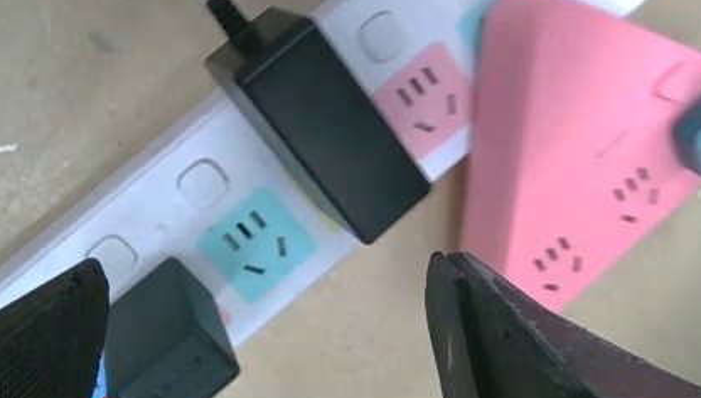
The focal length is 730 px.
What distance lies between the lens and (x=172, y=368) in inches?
8.60

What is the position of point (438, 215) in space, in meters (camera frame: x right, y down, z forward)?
(0.038, 0.007, 0.323)

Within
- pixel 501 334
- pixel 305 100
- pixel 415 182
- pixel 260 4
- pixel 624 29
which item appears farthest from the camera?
pixel 260 4

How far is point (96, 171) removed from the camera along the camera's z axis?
0.899 ft

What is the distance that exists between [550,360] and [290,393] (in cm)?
25.0

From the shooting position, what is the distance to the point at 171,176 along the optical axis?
0.828ft

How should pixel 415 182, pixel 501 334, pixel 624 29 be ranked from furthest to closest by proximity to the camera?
pixel 624 29 → pixel 415 182 → pixel 501 334

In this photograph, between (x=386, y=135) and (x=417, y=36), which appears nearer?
(x=386, y=135)

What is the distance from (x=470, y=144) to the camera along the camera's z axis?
0.284 m

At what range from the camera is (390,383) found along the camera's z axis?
1.114 ft

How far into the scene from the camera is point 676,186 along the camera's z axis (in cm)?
29.8

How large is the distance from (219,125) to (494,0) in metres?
0.113

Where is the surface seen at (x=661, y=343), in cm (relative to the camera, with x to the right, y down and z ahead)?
(15.8, 7.3, 38.2)

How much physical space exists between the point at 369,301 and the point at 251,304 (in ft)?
0.223

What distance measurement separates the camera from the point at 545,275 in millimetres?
288

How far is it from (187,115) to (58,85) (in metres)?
0.049

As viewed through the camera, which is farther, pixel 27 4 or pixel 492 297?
pixel 27 4

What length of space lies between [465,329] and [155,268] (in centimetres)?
16.8

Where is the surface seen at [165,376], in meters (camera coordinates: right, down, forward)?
(-0.056, 0.053, 0.219)

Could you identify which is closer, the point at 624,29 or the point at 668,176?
the point at 624,29

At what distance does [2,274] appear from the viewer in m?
0.261

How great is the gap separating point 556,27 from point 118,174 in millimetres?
165

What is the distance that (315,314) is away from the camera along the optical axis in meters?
0.319
